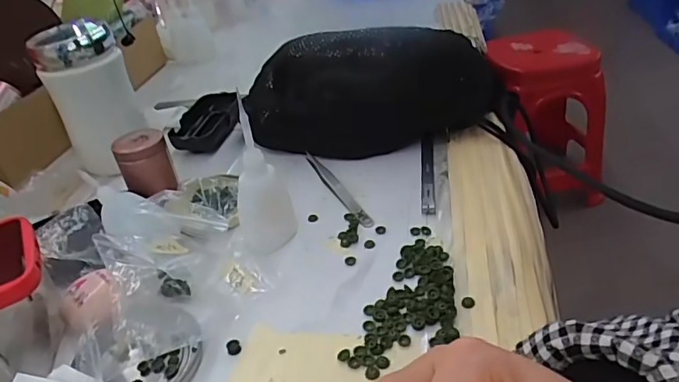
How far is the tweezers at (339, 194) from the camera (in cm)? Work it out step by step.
Edges: (305, 152), (371, 227)
Actual size across the line of sight: about 8.9 cm
Size in pixels = sqrt((371 - 305)^2 + (227 - 152)^2) = 100 px
Focal length: about 500 px
Depth = focal length * actual size / size in pixels = 500 * 8.9 / 100 = 44.5 cm
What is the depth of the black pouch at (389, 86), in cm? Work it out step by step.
Edges: (243, 106), (500, 81)
Actual size across the line of sight: about 25.4 cm
Size in pixels = sqrt((500 - 243)^2 + (106 - 81)^2) = 258 px
Depth = focal length * actual size / size in pixels = 500 * 25.4 / 258 = 49.2 cm
